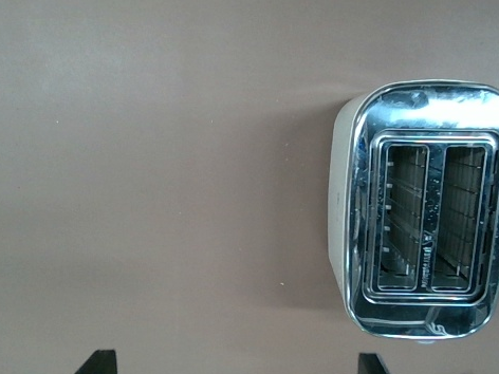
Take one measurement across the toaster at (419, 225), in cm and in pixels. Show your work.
True span ≈ 24.3 cm
Edge pixels: (412, 337), (429, 81)
Apparent span = √((429 − 412)² + (337 − 81)²) = 257 px
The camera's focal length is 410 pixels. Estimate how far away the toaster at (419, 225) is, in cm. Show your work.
Distance = focal length × true span / apparent span = 410 × 24.3 / 257 = 38.8 cm
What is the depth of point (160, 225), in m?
0.579
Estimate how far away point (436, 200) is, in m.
0.374
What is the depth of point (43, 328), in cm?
61.7
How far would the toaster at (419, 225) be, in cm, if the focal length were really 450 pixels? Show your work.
Distance = focal length × true span / apparent span = 450 × 24.3 / 257 = 42.5 cm
